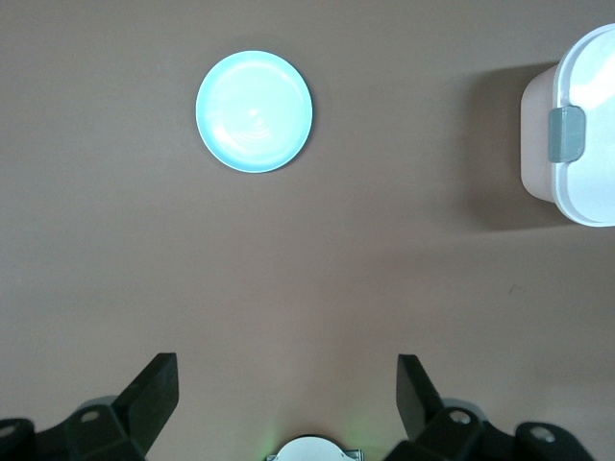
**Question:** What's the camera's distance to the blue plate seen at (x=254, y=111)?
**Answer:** 0.596 m

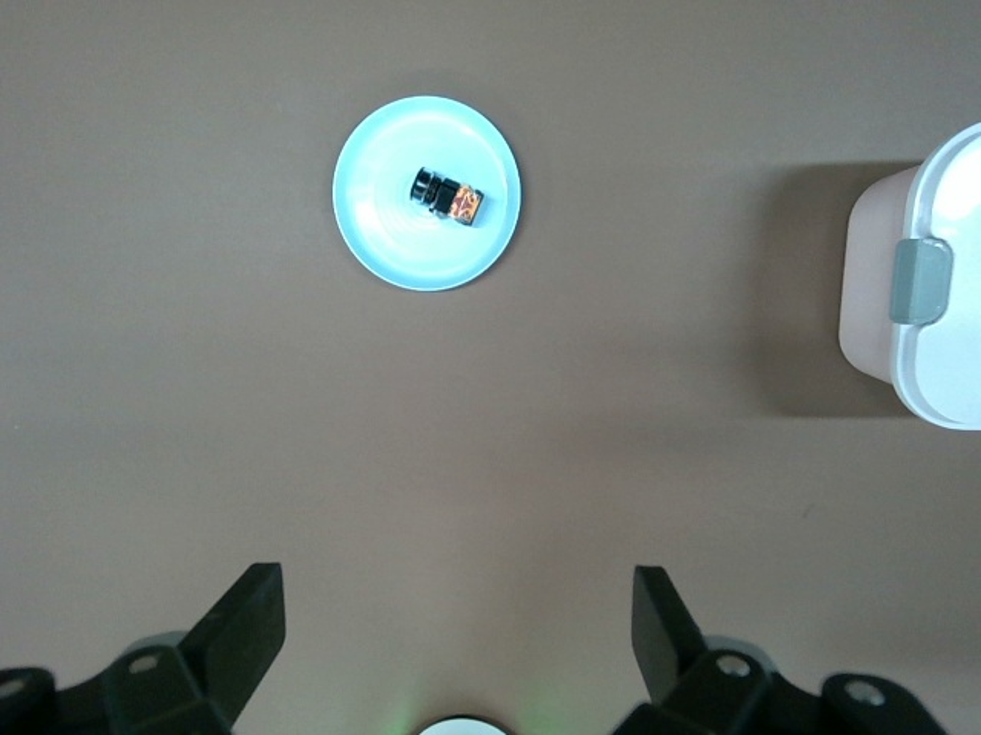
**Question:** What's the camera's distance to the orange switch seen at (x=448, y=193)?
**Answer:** 0.570 m

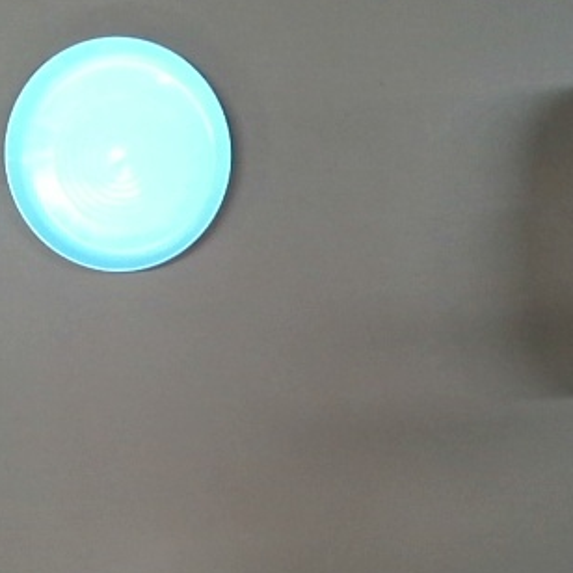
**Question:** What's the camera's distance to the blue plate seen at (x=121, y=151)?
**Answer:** 0.595 m

